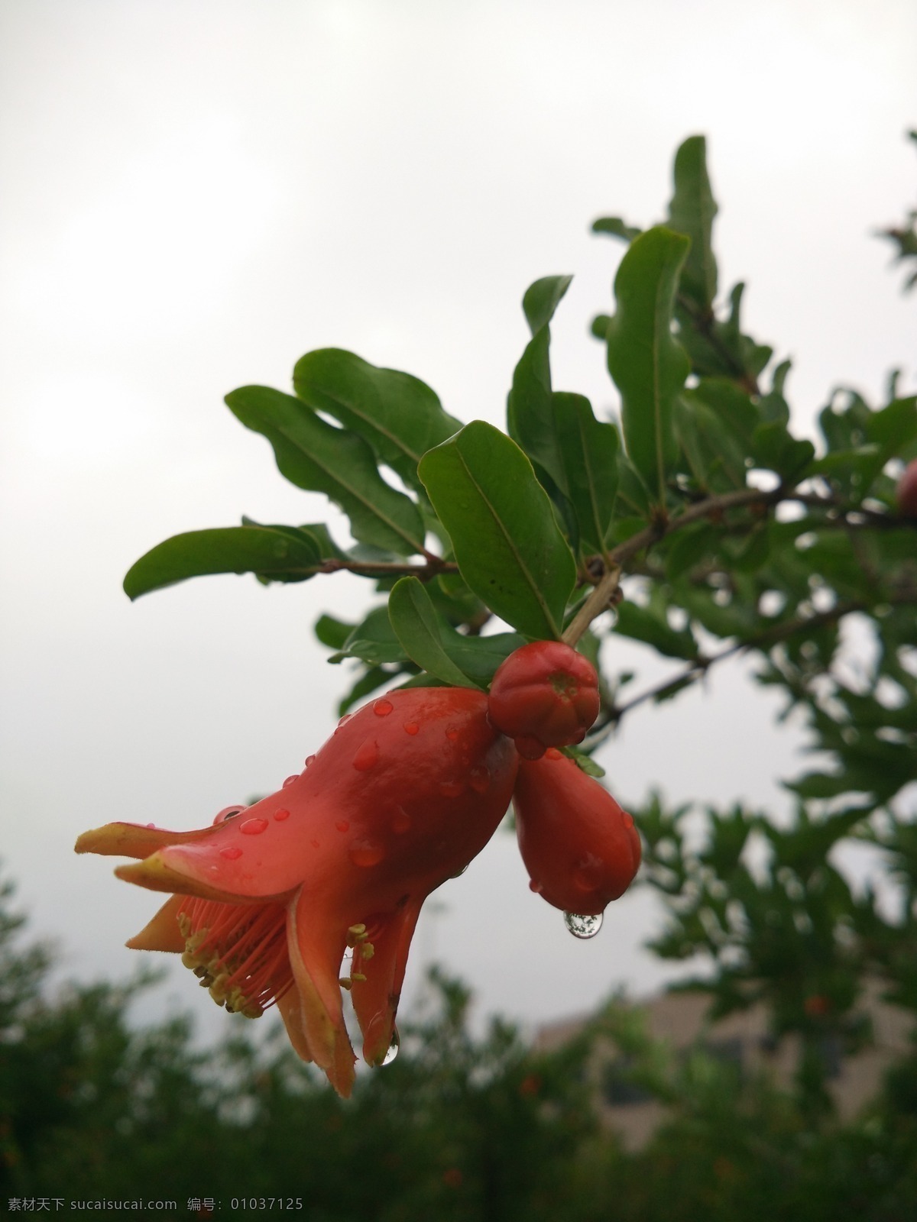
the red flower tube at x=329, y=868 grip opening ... 21mm
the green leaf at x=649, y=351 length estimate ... 37mm
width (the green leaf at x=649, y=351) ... 10mm
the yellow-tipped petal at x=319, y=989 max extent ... 20mm
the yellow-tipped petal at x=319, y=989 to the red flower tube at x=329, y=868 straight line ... 12mm
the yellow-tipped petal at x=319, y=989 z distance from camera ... 118mm
